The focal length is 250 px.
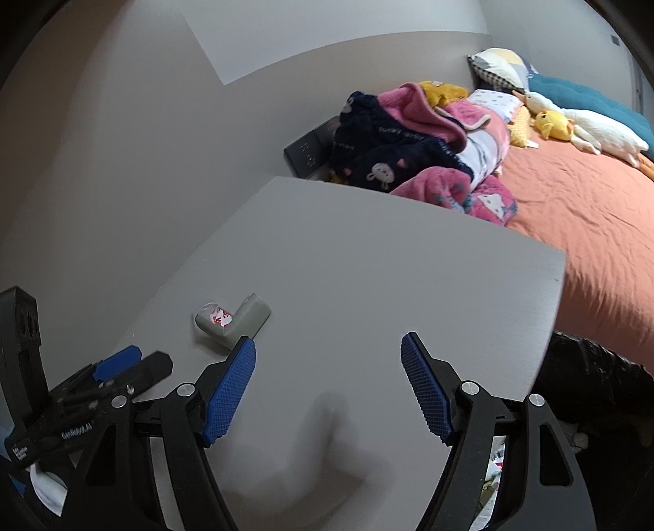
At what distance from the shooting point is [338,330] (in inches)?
8.41

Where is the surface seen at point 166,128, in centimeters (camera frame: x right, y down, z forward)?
(-25.5, -23.3, 28.7)

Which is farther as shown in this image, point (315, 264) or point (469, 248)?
point (315, 264)

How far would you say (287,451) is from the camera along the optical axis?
160 millimetres

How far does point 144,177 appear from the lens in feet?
0.97

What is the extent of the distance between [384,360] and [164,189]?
40.0 cm

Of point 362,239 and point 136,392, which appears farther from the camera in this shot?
point 362,239

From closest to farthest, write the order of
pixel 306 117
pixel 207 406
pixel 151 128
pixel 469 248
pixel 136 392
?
pixel 207 406 < pixel 136 392 < pixel 469 248 < pixel 151 128 < pixel 306 117

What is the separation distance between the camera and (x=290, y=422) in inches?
6.89

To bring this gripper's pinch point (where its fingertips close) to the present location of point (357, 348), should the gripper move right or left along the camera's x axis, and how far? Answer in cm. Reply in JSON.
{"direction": "right", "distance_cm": 2.3}

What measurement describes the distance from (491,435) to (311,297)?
209mm

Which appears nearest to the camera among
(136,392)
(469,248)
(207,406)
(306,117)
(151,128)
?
(207,406)

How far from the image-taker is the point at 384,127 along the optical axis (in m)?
0.39

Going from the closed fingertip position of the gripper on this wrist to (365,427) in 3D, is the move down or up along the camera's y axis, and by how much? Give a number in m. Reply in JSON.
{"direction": "down", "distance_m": 0.073}

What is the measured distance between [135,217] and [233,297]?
9.00 inches

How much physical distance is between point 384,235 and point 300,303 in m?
0.11

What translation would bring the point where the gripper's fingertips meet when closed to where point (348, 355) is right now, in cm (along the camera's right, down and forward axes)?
(1.6, 2.8, 6.6)

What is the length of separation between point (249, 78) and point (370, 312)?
0.45 meters

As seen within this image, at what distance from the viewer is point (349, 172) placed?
18.13 inches

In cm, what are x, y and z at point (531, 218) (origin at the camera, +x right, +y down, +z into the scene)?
(53.9, -15.0, 49.0)

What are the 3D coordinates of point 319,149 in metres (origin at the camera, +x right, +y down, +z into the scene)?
(-0.019, -0.276, 0.502)

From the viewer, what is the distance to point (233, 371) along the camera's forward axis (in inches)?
3.42

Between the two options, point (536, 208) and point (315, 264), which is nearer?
point (315, 264)

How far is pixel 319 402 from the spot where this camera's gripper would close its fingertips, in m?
0.08

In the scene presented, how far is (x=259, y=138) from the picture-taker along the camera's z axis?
1.347 feet

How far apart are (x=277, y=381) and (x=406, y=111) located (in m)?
0.46

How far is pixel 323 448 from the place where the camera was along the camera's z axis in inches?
6.06
